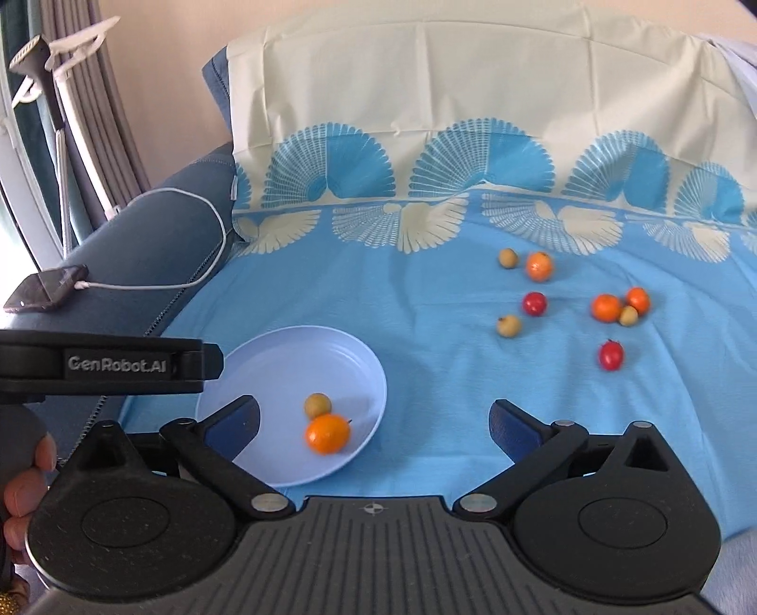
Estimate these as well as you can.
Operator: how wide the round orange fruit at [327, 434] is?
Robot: 3.9 centimeters
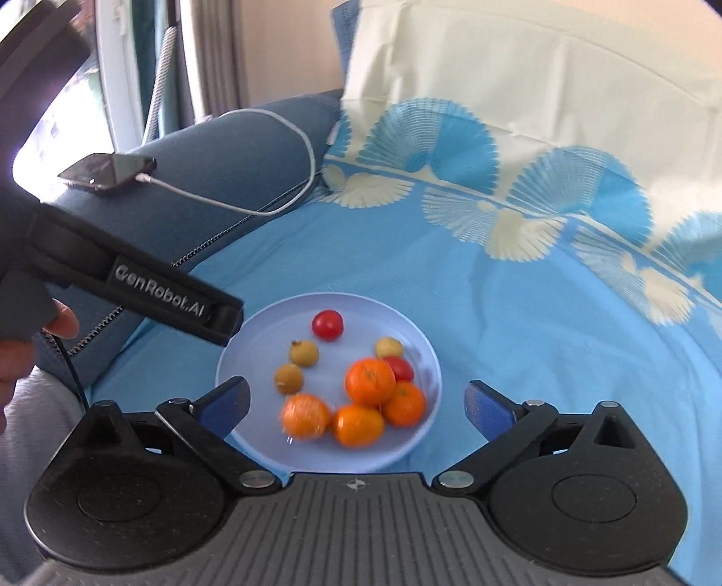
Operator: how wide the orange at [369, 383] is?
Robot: 3.8 centimeters
